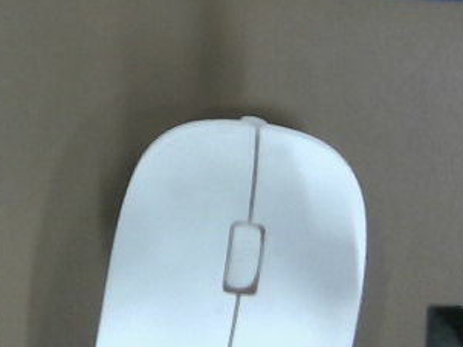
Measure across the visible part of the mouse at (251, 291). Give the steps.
True size ≈ 5.6 cm
Endpoints: (109, 267), (358, 309)
Size in pixels = √((358 − 109)² + (309 − 267)²) = 253 px
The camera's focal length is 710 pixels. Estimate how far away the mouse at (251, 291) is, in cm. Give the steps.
Depth = focal length × true size ÷ size in pixels = 710 × 5.6 ÷ 253 = 15.7 cm
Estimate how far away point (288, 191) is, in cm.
15.5
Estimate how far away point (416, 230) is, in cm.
17.4
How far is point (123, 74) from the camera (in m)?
0.16
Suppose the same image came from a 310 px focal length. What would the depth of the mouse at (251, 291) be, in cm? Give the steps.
Depth = focal length × true size ÷ size in pixels = 310 × 5.6 ÷ 253 = 6.9 cm
